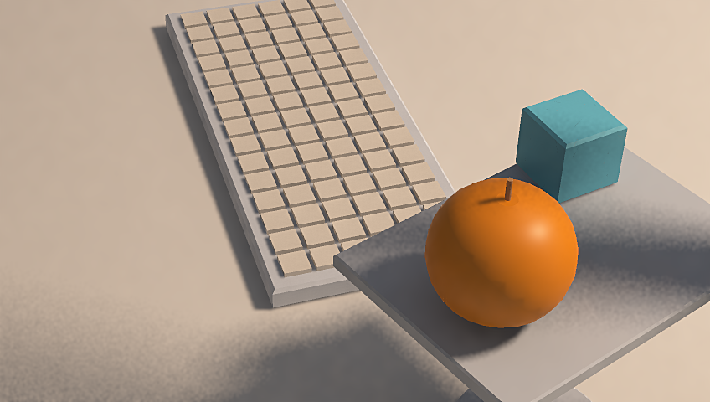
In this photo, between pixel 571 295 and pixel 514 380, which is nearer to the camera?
pixel 514 380

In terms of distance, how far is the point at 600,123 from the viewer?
61.3 centimetres

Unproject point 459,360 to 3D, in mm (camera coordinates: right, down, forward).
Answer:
(43, 65, 545)

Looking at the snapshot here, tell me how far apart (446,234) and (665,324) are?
0.11 meters

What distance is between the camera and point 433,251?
54.0 cm

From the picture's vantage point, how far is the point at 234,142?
2.750 feet

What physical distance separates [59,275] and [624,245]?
335mm

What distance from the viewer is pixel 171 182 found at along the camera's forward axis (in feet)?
2.73

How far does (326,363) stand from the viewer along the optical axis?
2.355 feet

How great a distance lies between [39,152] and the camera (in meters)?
0.85

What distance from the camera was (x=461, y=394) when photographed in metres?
0.70

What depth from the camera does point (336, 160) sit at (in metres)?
0.83

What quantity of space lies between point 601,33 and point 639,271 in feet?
1.38

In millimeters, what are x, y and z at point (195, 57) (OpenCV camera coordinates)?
(-109, -99, 916)

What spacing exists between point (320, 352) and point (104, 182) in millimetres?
198

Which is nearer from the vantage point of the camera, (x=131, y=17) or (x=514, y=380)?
(x=514, y=380)

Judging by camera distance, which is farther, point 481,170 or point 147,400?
point 481,170
